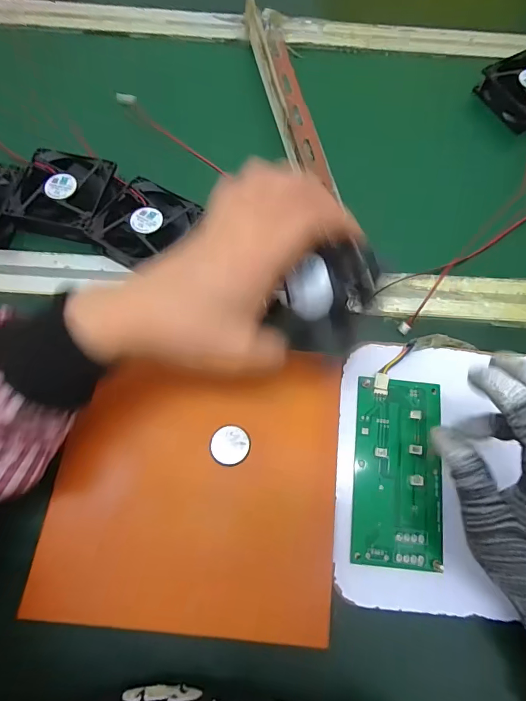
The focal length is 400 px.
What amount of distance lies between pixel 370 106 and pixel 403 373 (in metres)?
0.37

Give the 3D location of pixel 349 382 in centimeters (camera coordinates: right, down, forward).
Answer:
(7.0, 2.5, 31.9)

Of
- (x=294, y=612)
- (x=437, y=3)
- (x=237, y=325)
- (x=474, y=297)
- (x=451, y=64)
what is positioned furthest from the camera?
(x=437, y=3)

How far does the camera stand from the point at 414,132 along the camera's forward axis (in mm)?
494

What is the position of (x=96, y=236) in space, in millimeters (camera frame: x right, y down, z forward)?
(-145, -100, 362)

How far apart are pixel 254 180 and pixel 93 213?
0.21m

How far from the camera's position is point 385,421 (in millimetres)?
307

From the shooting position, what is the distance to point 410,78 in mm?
473

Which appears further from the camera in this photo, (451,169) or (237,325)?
(451,169)

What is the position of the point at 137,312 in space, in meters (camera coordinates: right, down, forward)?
(-0.068, -0.021, 0.226)

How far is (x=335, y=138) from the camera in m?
0.51

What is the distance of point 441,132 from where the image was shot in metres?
0.48

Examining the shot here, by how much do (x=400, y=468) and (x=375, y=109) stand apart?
44.1cm

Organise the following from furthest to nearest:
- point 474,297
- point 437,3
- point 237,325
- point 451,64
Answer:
point 437,3
point 451,64
point 474,297
point 237,325

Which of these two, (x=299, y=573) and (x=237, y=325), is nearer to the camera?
(x=237, y=325)

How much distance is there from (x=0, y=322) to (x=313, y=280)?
0.620 feet

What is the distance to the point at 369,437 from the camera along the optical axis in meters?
0.30

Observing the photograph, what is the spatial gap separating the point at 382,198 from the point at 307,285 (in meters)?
0.34

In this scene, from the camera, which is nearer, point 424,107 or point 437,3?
point 424,107

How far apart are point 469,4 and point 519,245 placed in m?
0.44

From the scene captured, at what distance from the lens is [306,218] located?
22.1cm

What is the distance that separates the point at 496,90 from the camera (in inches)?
16.82

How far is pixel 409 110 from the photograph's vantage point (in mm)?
487
